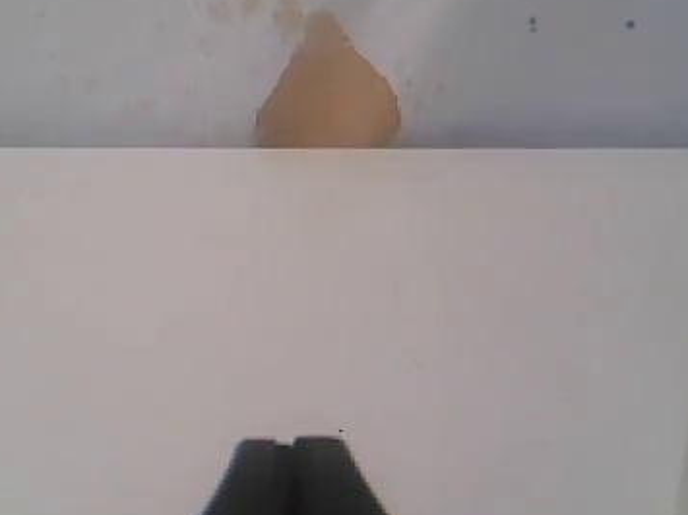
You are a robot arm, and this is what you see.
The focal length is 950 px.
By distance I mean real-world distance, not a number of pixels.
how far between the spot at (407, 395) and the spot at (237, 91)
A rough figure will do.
Approx. 326 millimetres.
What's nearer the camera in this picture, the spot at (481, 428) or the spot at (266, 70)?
The spot at (481, 428).
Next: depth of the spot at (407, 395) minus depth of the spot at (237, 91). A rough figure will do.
Approx. -246 millimetres.
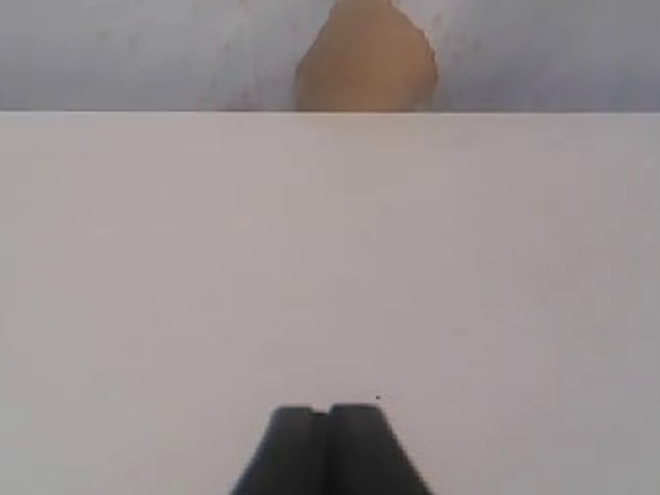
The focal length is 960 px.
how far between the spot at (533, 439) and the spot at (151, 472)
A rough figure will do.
Approx. 156 millimetres.
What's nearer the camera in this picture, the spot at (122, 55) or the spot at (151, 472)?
The spot at (151, 472).
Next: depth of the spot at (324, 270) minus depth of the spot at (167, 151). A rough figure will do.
Approx. -123 millimetres.
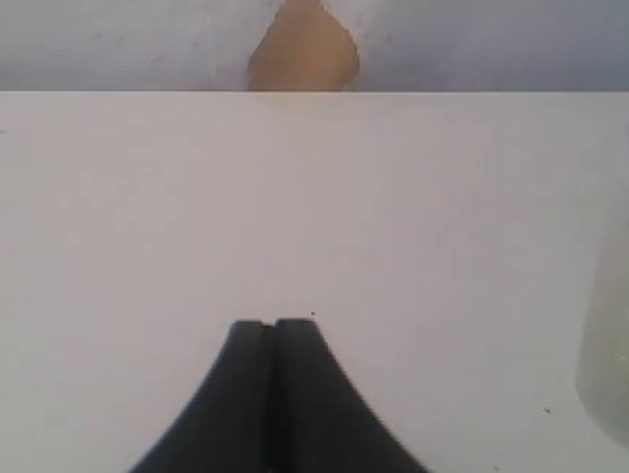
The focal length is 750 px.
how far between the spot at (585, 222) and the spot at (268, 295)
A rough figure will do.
Approx. 224 millimetres.
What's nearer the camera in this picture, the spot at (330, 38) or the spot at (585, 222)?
The spot at (585, 222).
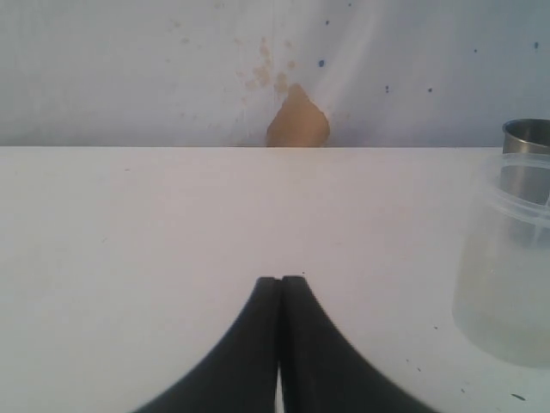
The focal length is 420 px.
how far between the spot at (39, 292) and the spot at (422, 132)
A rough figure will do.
Approx. 598 millimetres.
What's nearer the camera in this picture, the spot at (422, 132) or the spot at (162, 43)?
The spot at (162, 43).
